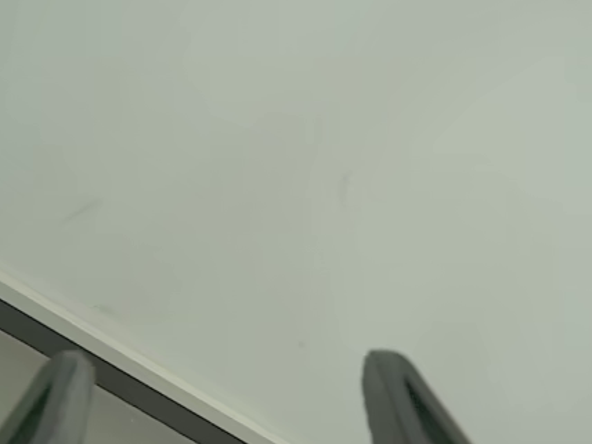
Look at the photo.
**Question:** How far is the spot at (583, 105) from where the picture was taken?
[A] 0.650 metres
[B] 1.323 metres
**Answer:** A

**Question:** Which is farther out, the spot at (227, 76) or the spot at (280, 346)?
[A] the spot at (280, 346)
[B] the spot at (227, 76)
**Answer:** A

**Question:** farther from camera: the spot at (437, 22) or the spot at (130, 407)?
[A] the spot at (130, 407)
[B] the spot at (437, 22)
**Answer:** A

**Question:** Would the spot at (20, 98) be more than 1 metre from the camera in this shot?
[A] No
[B] Yes
**Answer:** A

**Question:** Quick sanity check: the spot at (257, 26) more than 1 metre out from the camera?
[A] Yes
[B] No
**Answer:** B

